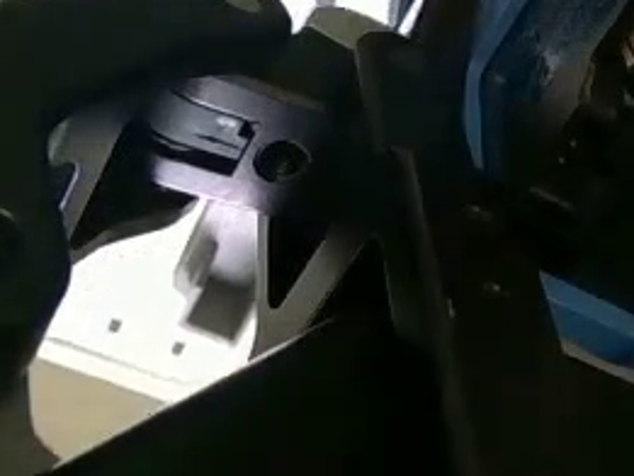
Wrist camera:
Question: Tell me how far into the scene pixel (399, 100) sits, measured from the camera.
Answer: approx. 111 mm

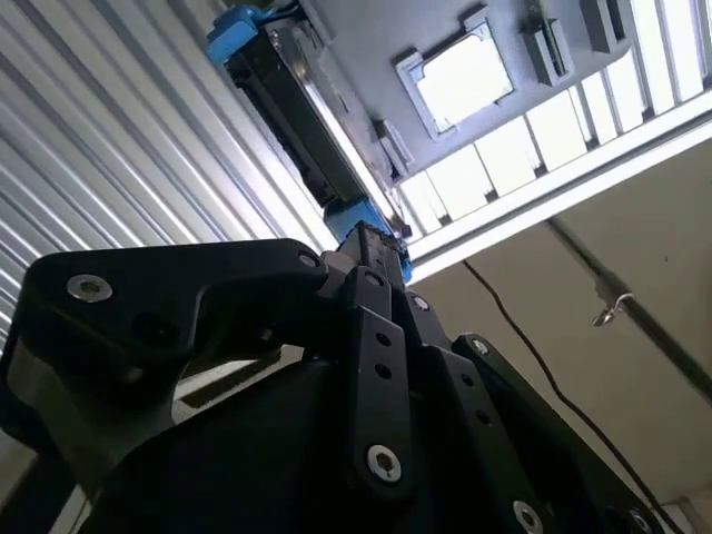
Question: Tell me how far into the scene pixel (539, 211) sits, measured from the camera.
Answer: approx. 343 mm

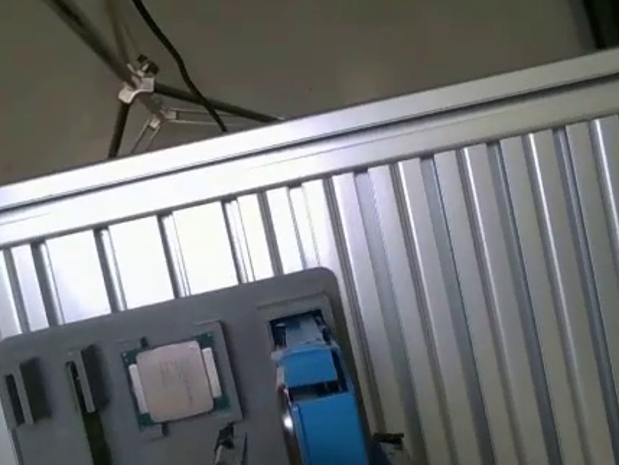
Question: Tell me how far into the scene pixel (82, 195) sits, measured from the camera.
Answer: approx. 336 mm

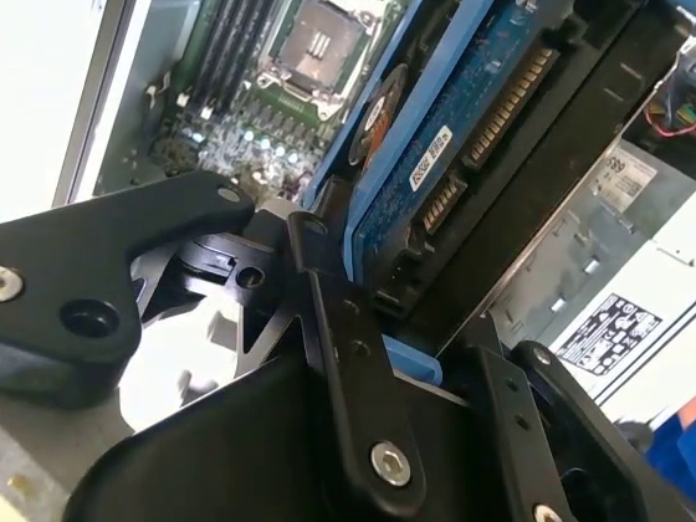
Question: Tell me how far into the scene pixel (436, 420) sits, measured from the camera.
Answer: approx. 90 mm

